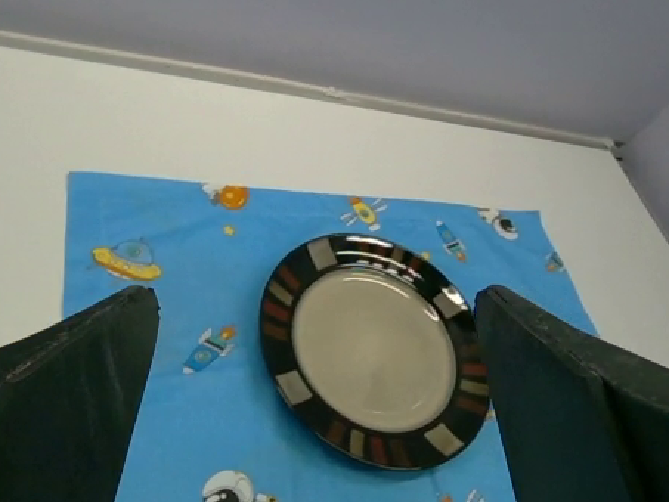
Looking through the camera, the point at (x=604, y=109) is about 0.886 m away.
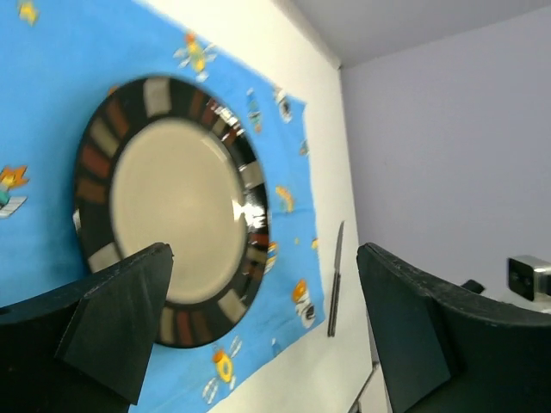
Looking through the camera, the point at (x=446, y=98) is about 0.733 m away.
